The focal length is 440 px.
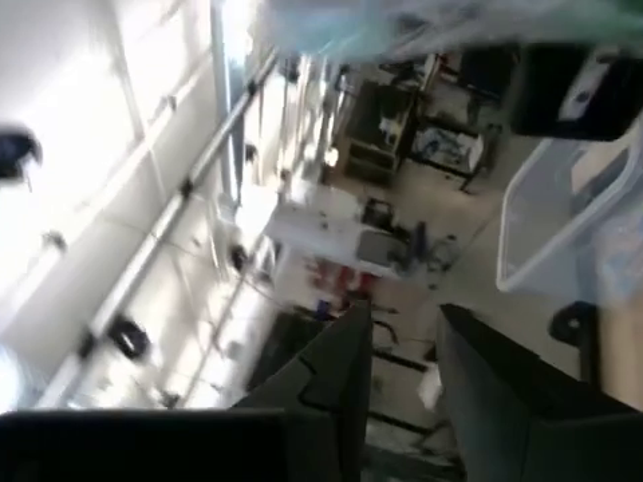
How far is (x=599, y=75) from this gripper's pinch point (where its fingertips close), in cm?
16.1

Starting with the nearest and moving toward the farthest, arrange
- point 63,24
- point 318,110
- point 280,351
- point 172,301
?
point 63,24
point 280,351
point 172,301
point 318,110

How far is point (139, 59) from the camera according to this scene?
3.43m

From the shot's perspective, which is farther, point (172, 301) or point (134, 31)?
point (172, 301)

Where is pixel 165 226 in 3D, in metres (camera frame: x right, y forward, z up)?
(-1.335, 3.887, 0.121)

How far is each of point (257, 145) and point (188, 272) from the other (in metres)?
1.53

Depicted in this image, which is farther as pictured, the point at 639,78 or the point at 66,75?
the point at 66,75

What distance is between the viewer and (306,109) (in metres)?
4.92

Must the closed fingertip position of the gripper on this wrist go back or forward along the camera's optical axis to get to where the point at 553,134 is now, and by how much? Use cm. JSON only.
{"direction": "forward", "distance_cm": 9.7}

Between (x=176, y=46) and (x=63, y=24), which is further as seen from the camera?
(x=176, y=46)

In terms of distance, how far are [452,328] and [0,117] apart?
120.54 inches

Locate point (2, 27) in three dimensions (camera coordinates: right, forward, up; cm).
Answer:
(-162.8, 238.7, 109.5)

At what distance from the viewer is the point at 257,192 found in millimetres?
5012

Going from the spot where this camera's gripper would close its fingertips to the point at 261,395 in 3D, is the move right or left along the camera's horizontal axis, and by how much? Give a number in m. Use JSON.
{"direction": "left", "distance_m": 0.030}

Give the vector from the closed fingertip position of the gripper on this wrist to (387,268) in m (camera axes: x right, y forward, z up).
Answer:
(0.737, 4.762, -0.291)

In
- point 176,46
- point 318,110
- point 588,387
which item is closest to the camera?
point 588,387

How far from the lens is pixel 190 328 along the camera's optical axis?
4.96 metres

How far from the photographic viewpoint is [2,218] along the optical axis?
2.67m

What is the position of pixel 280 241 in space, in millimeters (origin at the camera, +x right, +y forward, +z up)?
(-448, 4978, -8)

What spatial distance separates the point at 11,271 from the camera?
9.252ft

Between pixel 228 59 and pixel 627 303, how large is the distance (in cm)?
401.3

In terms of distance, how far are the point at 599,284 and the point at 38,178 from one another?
316.9 centimetres

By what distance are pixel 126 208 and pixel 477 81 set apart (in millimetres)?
3363

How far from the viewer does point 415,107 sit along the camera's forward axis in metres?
4.21

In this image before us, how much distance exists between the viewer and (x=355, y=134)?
422.4 cm

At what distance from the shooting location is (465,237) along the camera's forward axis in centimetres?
416.8

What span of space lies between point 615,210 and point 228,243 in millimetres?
4825
